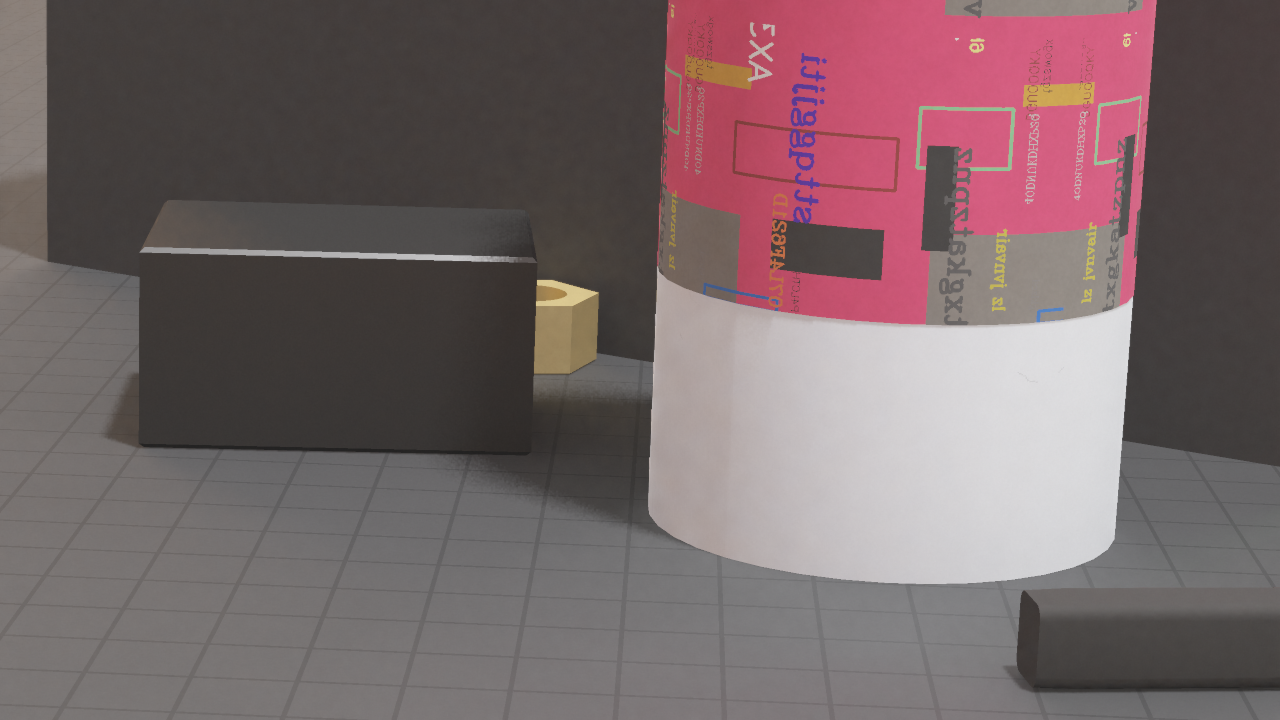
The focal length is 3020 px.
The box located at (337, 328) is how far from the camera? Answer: 51.4 centimeters
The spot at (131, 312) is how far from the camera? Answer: 62.4 centimeters
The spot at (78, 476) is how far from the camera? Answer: 49.7 centimeters
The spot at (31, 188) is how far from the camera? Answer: 76.6 centimeters
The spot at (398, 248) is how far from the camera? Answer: 51.7 centimeters
